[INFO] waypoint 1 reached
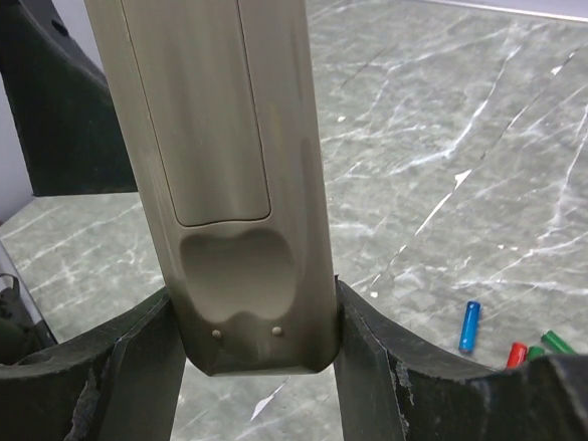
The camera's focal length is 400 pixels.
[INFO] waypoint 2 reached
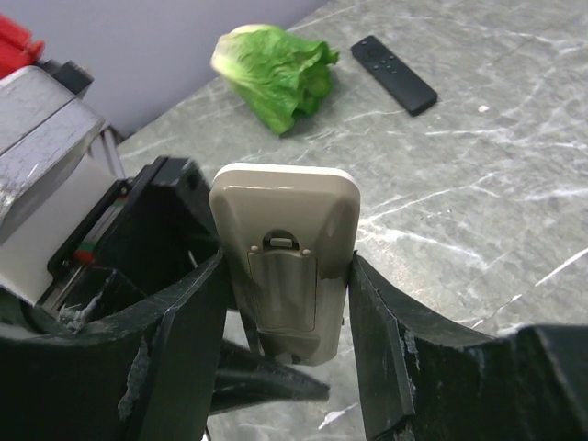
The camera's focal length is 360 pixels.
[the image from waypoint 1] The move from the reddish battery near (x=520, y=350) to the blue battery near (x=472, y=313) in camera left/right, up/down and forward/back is 23 millimeters left, 23 millimeters up and 26 millimeters forward.
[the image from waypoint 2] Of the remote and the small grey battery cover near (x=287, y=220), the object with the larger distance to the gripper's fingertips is the remote.
